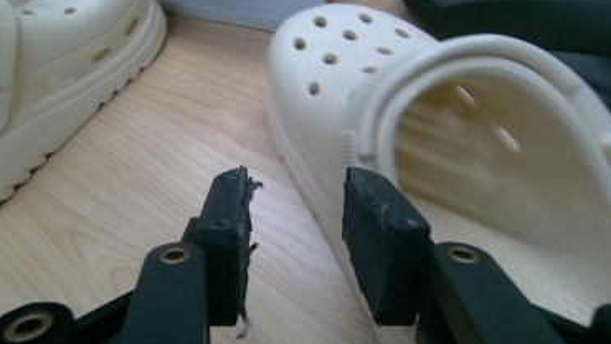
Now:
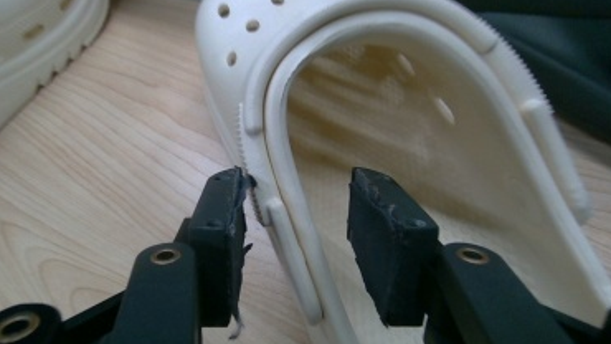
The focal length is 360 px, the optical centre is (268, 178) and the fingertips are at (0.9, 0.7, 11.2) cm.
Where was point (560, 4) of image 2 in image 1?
out of view
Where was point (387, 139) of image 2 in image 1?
[446, 165]
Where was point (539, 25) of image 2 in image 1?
[589, 63]
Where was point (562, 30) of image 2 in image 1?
out of view
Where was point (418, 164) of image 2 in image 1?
[481, 189]
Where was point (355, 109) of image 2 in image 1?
[417, 136]
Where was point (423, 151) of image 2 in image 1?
[485, 176]
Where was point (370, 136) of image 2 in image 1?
[433, 161]
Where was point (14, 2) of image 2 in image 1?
[88, 28]
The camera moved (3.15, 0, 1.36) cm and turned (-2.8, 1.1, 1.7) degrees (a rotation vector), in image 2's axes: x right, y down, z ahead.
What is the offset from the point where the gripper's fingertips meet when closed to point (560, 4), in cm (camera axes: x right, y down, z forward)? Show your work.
Match in image 1: out of view, so can't triangulate
Estimated depth ≈ 16.1 cm
Right of the camera ≈ 13.2 cm
Down from the camera ≈ -7.9 cm
Offset = (right, down, depth) − fingertips = (13.2, -7.9, 16.1) − (0.9, 0.7, 11.2) = (12.3, -8.6, 4.9) cm
Would closing now pinch that exact spot? no
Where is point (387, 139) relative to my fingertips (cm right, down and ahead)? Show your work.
Match in image 1: (446, 165)
Lens distortion: small
Corrected for the turn = (446, 165) rotated by (2.8, -1.1, -1.7) degrees = (437, 142)
Disparity in x = 437 − 387 = 50 px
Pixels from centre = 437 − 268 = 169 px
Depth = (focal length × move right − pixels from centre × move ahead) / disparity = (360 × 3.15 − 169 × 1.36) / 50 = (1134 − 229.84) / 50 = 904.16 / 50 = 18.1 cm
Right of the camera = (x − centre x) × depth / focal length = (387 − 268) × 18.1 / 360 = 6.0 cm
Down from the camera = (y − centre y) × depth / focal length = (139 − 178) × 18.1 / 360 = -2.0 cm
Offset = (right, down, depth) − fingertips = (6.0, -2.0, 18.1) − (0.9, 0.7, 11.2) = (5.1, -2.7, 6.9) cm
Would closing now pinch that exact spot? no
